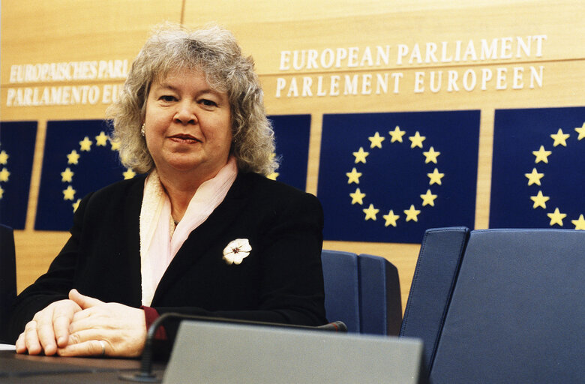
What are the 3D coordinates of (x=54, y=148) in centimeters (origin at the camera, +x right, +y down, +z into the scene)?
(-113, -21, 348)

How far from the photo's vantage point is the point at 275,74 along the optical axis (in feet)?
10.7

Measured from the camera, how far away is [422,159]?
2934 mm

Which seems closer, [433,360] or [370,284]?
[433,360]

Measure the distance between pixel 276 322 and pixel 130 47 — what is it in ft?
7.95

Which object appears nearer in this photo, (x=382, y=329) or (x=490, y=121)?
(x=382, y=329)

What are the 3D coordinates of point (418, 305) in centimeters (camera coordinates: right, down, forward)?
(27, 24, 156)

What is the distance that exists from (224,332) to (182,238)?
992mm

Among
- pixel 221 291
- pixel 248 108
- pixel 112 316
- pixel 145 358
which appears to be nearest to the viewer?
pixel 145 358

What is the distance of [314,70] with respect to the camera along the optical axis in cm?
319

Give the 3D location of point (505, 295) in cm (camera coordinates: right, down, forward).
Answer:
(43, 21, 149)

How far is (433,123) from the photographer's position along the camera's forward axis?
9.71 feet

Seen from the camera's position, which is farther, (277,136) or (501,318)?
(277,136)

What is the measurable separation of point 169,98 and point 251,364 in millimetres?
1230

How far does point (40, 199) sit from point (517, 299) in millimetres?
2548

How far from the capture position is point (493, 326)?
1.48 metres

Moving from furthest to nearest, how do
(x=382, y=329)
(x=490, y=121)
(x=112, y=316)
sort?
(x=490, y=121), (x=382, y=329), (x=112, y=316)

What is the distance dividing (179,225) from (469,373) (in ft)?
2.39

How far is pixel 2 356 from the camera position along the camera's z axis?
110cm

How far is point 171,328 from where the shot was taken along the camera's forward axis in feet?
4.07

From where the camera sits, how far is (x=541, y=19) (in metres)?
2.90

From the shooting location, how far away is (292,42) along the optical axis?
3256 millimetres

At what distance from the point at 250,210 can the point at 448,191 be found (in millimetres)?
1363
